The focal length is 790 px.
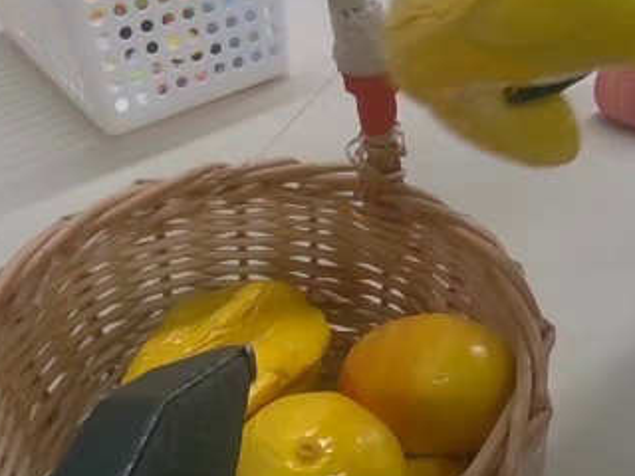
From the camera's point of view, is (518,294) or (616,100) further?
(616,100)

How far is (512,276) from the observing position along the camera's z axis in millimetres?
269

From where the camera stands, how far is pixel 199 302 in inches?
13.21

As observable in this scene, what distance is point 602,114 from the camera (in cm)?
52.4

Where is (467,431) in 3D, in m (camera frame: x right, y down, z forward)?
(0.047, 0.062, 0.243)

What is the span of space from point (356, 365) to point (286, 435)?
0.07 m

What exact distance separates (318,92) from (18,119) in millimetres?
206

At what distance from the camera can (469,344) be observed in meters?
0.26

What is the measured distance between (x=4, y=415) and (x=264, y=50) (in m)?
0.38

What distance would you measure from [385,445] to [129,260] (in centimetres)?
14.9

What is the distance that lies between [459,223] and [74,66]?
1.099ft

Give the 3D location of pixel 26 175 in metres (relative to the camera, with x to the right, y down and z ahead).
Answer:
(-0.180, -0.038, 0.527)

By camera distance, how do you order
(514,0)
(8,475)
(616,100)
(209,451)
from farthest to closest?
(616,100) > (8,475) > (514,0) > (209,451)

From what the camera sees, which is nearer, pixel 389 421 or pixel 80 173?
pixel 389 421

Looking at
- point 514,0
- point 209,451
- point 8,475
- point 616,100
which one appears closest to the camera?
point 209,451

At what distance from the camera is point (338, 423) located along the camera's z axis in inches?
8.85

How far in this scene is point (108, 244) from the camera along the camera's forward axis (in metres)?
0.32

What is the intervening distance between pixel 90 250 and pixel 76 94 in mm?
284

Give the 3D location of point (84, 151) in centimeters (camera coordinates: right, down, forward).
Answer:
(-14.9, -5.5, 54.4)

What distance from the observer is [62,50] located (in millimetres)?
540

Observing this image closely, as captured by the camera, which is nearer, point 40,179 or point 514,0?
point 514,0

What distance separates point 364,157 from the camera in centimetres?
30.2

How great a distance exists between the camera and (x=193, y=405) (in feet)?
0.27
